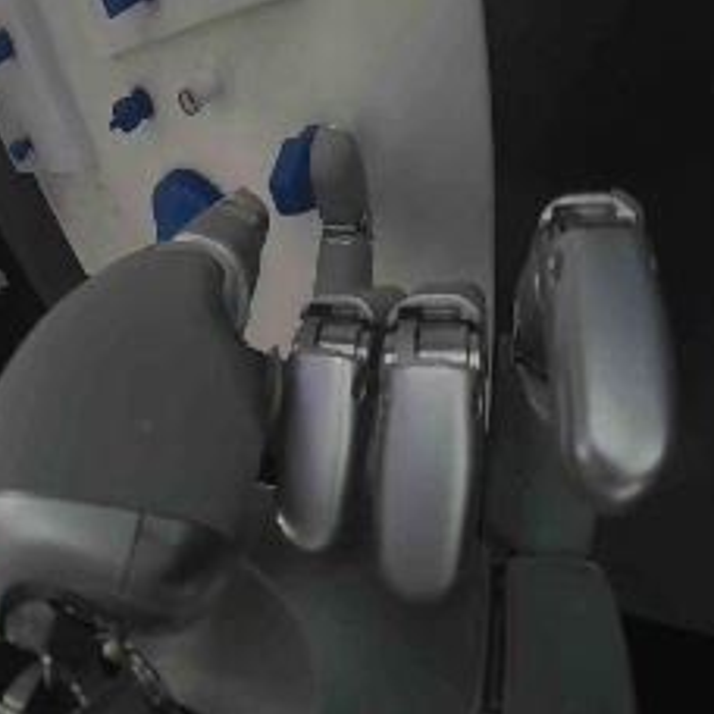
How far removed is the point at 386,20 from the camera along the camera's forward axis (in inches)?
3.89

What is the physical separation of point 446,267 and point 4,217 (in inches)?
24.28

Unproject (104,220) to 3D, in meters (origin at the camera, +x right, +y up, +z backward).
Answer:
(-0.179, 0.074, -0.264)

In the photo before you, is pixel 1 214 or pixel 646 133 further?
pixel 1 214

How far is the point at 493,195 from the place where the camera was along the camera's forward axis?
0.394 ft

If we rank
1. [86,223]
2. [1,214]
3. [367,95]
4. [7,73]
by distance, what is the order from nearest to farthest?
[367,95]
[7,73]
[86,223]
[1,214]

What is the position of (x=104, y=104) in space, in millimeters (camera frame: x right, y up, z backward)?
(-130, 104, -180)

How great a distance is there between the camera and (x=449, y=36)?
0.311 ft

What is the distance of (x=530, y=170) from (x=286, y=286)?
119 mm

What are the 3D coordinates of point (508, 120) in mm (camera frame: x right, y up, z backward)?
(43, 49, -107)

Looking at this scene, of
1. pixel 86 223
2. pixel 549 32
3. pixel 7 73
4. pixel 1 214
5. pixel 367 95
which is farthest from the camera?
pixel 1 214

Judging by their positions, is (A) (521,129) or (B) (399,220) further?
(B) (399,220)

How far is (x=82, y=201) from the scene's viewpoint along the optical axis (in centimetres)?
26.6

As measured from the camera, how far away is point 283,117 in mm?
136

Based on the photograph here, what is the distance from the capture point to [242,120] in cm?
14.6

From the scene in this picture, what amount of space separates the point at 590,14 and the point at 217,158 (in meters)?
0.14

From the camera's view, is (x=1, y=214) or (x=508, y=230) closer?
(x=508, y=230)

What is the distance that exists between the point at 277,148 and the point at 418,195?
0.06 meters

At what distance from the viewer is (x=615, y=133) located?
95 mm

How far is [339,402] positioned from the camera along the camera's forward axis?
7.6 centimetres

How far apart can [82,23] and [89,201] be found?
137 mm

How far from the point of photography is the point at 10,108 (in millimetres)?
210

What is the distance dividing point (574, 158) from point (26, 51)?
0.866ft
